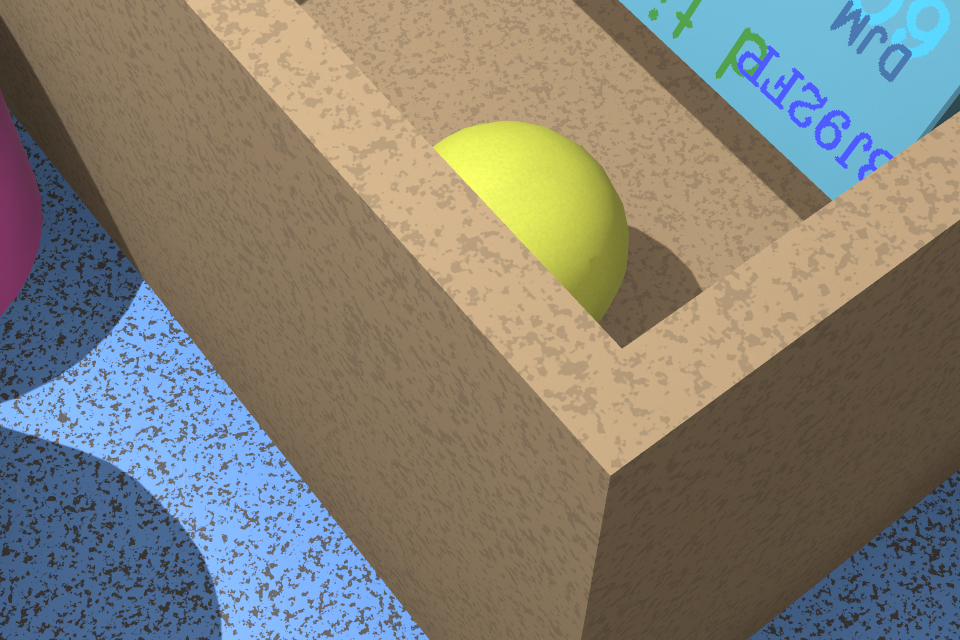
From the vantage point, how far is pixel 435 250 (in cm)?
23.3

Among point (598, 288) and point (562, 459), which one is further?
point (598, 288)

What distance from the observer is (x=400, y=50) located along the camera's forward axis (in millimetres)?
464

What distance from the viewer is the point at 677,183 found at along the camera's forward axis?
442mm

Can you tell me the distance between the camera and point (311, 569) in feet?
1.276

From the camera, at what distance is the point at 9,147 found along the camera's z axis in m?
0.406

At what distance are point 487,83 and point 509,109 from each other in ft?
0.036

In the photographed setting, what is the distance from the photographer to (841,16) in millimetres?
329

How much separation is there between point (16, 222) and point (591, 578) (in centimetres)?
22.4

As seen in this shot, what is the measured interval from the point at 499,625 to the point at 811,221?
0.381 feet

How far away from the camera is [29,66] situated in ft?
1.298

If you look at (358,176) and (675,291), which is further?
(675,291)

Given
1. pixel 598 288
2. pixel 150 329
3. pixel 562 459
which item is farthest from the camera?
pixel 150 329

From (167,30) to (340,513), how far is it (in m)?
0.147

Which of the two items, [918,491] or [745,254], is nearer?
[918,491]

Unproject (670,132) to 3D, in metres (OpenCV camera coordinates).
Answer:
(0.053, -0.052, 0.451)

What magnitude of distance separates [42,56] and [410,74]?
0.386 feet

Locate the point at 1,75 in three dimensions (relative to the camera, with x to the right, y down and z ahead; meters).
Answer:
(-0.128, -0.065, 0.436)

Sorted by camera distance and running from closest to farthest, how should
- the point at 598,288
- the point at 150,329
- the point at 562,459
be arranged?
1. the point at 562,459
2. the point at 598,288
3. the point at 150,329

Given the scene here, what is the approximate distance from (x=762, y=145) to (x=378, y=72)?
109mm

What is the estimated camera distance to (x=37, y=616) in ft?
1.256

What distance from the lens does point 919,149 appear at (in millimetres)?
242

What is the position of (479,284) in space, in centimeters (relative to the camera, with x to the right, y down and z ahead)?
(0.0, -0.5, 23.0)
